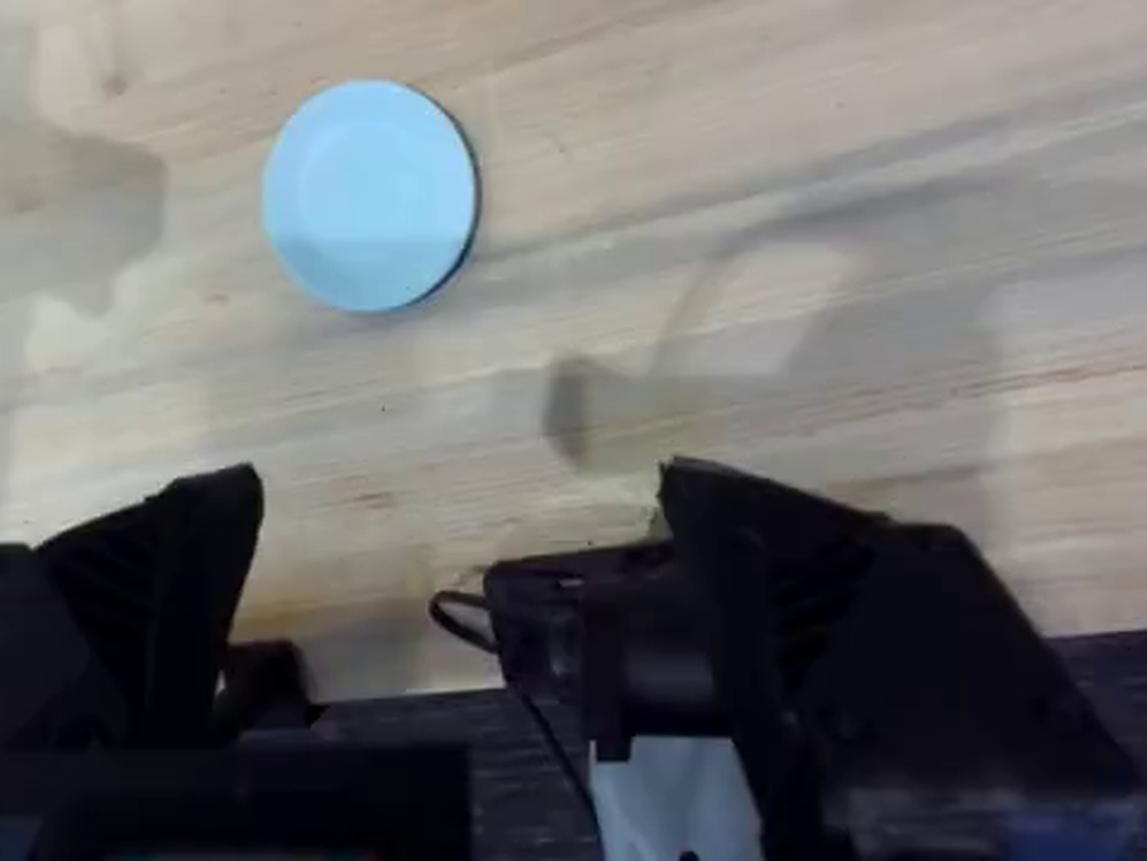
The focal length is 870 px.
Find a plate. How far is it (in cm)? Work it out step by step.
Location: (369, 192)
Opposite edges: (370, 80), (370, 312)
Apparent size = 312 − 80 = 232 px
True size ≈ 11.5 cm
Depth = focal length × true size / apparent size = 870 × 11.5 / 232 = 43.1 cm
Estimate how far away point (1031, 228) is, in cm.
37.3
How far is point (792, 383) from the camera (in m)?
0.408
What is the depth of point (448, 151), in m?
0.429
